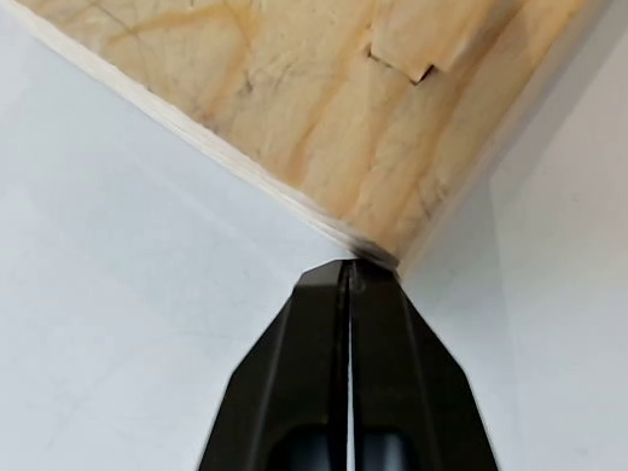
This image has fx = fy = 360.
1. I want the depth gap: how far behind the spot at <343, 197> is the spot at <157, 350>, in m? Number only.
0.030
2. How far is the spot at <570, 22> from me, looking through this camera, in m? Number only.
0.083
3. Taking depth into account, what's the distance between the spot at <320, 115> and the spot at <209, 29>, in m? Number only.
0.037
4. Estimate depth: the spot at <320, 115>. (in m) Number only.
0.085
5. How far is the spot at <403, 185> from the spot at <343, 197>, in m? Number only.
0.013
